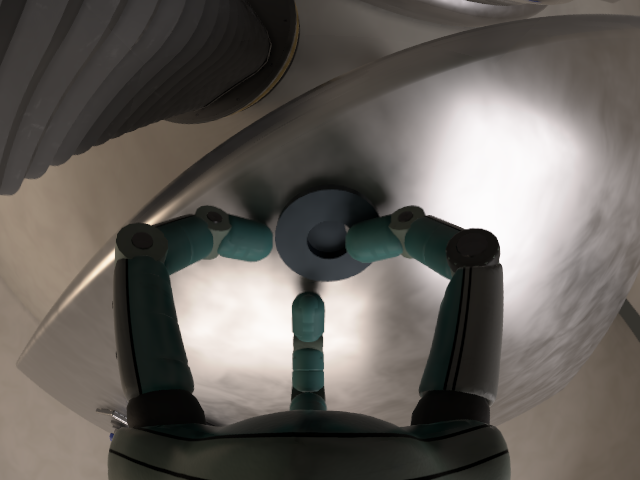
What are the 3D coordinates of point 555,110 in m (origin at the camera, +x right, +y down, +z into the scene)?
(0.128, -0.070, 0.087)

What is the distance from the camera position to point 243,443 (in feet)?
0.076

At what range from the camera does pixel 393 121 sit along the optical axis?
98mm

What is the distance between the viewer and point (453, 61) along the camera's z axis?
0.271ft

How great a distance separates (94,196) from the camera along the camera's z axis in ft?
3.164

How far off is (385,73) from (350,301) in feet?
0.408

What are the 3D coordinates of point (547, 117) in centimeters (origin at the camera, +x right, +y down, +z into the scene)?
(12.2, -6.6, 9.0)

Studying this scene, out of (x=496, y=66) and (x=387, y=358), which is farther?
(x=387, y=358)

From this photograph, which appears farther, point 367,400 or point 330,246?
point 367,400

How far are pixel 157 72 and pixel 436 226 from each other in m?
0.296

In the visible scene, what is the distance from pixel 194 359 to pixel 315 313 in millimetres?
144

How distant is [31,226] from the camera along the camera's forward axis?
101.9 centimetres

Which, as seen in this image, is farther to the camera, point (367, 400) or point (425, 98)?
point (367, 400)

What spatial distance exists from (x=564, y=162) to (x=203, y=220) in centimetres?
19.6

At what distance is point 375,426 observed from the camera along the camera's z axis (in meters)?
0.027

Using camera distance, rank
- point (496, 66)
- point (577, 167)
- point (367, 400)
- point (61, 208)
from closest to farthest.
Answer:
point (496, 66)
point (577, 167)
point (367, 400)
point (61, 208)

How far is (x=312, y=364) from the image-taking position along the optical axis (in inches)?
5.03

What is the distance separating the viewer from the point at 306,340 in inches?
5.23

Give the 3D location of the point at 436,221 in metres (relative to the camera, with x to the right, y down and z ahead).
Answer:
(0.043, -0.007, 0.089)

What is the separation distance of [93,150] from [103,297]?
120.9 cm

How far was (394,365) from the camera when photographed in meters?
0.204

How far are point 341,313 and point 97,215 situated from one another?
1483 mm

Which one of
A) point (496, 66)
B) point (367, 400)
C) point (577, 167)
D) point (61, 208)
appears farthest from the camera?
point (61, 208)
